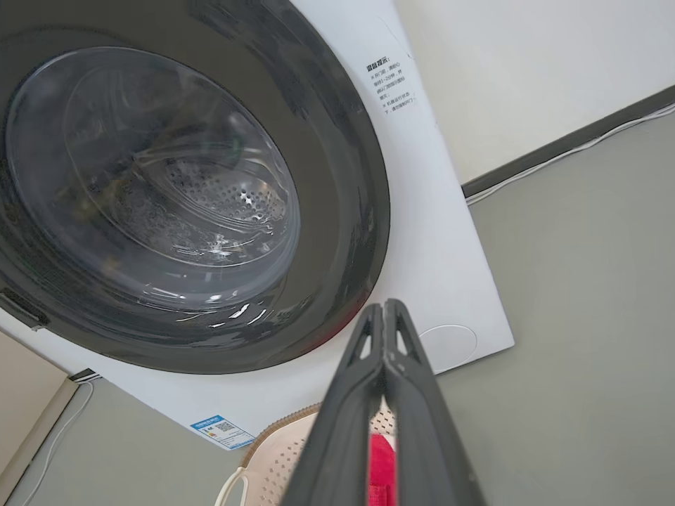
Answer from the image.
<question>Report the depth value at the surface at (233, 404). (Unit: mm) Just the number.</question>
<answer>599</answer>
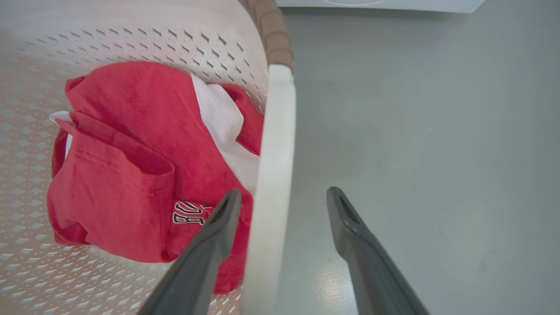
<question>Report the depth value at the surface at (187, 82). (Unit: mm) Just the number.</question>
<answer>148</answer>
